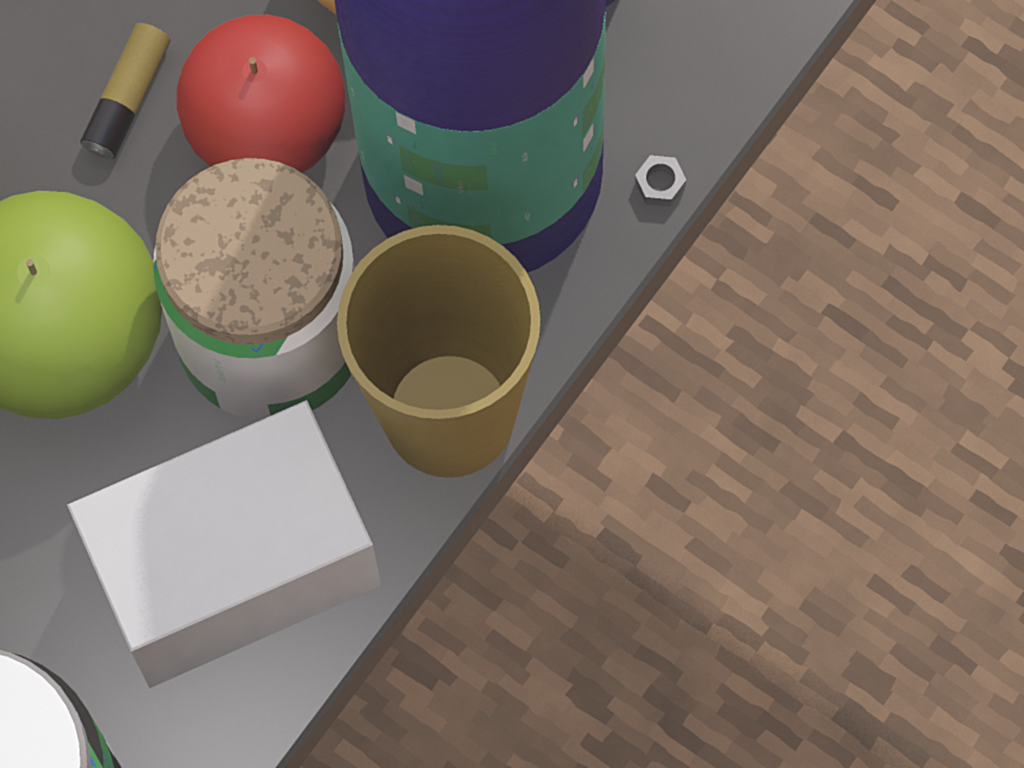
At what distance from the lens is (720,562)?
218.1cm

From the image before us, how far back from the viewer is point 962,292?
2.225 metres

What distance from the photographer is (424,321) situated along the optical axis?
4.449 ft

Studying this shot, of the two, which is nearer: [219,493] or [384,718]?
[219,493]

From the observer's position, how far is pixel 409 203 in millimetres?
1340

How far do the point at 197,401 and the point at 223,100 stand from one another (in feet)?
0.360

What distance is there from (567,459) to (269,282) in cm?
91.6

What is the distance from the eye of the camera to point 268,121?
53.75 inches

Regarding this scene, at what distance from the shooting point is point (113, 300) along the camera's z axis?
4.373 ft

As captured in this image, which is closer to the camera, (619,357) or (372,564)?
(372,564)

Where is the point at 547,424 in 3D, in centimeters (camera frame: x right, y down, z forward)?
(1.3, 1.5, 139.7)

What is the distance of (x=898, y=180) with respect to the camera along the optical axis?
2246 millimetres

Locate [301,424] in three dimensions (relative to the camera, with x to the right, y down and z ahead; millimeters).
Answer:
(-72, 14, 1324)

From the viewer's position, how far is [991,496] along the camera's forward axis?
219.0 cm

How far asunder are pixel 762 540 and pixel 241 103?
874mm

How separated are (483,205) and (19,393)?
0.570 ft

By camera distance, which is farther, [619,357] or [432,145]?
[619,357]

